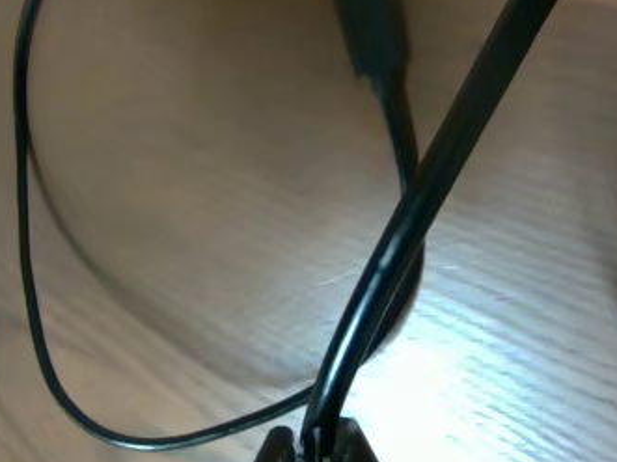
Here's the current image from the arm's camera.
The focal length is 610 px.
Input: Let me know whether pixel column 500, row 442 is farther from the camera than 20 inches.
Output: no
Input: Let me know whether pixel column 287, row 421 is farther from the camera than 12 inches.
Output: no
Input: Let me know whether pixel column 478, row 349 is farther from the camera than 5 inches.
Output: yes
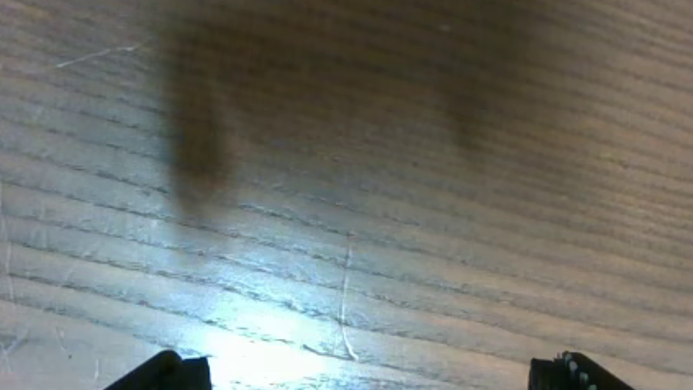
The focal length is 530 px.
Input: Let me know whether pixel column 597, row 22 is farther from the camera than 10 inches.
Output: no
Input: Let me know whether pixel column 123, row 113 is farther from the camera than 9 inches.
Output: no
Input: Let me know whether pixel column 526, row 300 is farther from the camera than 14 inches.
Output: no
